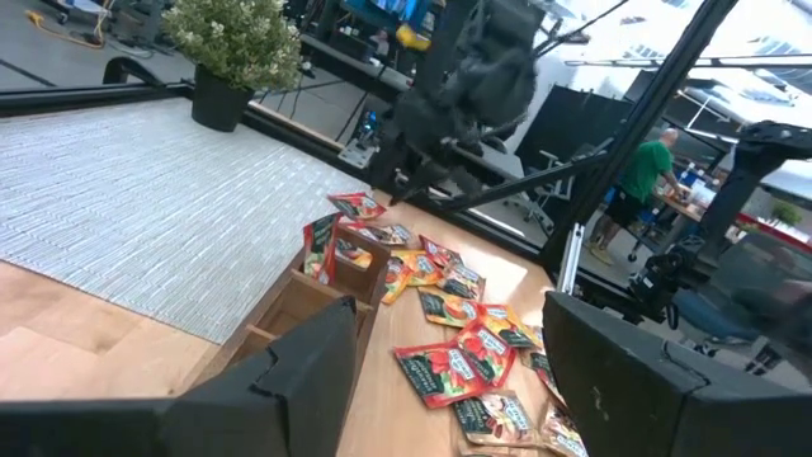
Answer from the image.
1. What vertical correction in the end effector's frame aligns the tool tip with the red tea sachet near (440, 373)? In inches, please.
You'd move 7.3 inches down.
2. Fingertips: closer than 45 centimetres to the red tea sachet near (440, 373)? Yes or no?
Yes.
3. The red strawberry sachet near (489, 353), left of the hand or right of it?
Hmm, right.
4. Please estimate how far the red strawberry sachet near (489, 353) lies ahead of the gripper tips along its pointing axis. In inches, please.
About 10.2 inches, forward only.
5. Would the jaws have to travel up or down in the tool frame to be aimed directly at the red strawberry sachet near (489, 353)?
Move down.
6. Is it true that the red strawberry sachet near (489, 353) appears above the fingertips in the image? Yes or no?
No.
